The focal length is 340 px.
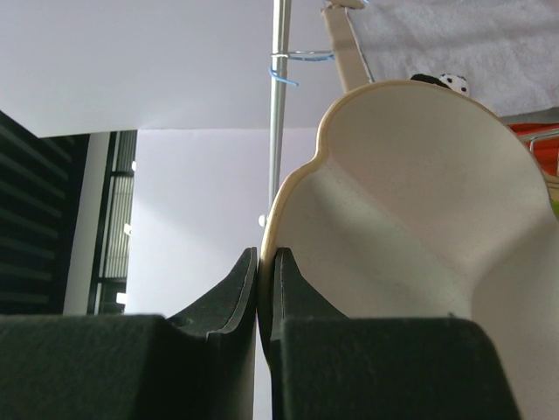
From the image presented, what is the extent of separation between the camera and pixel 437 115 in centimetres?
19.6

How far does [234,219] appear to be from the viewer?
0.918 m

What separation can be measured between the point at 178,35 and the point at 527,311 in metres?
0.681

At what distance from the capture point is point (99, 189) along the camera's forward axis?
9.447 feet

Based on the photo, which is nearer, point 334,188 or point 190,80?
point 334,188

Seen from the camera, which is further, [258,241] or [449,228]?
[258,241]

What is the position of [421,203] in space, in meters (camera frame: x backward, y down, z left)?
(-0.204, -0.005, -0.083)

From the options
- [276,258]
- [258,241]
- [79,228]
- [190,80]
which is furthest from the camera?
[79,228]

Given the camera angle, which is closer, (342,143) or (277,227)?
(277,227)

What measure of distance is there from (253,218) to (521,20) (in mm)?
673

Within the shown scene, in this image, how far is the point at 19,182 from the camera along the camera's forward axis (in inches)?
84.38

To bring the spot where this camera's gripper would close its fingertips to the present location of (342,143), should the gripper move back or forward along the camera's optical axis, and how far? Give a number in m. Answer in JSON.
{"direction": "forward", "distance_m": 0.029}

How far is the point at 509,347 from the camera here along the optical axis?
193mm

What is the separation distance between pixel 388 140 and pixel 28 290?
2.731 meters

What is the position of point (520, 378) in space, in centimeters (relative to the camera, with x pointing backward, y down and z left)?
(-18.4, 9.0, -12.9)

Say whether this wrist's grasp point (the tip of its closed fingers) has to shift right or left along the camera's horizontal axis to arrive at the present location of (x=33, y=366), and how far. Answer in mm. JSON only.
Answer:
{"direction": "left", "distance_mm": 17}

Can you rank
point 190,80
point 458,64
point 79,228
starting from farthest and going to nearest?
point 79,228 > point 190,80 > point 458,64

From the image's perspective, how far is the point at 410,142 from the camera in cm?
19.7

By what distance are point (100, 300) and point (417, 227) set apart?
290.7cm

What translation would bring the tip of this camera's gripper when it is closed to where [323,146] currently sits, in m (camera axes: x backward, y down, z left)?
(-0.018, -0.051, -0.026)

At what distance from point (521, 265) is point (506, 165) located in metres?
0.061

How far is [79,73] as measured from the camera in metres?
0.726

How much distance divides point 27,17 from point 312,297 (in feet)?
2.479

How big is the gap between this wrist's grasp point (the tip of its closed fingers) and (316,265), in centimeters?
3.1

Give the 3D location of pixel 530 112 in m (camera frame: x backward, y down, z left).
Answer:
(-0.336, -0.098, -0.247)

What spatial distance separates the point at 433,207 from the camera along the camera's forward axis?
0.675 ft

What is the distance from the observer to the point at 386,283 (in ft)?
0.616
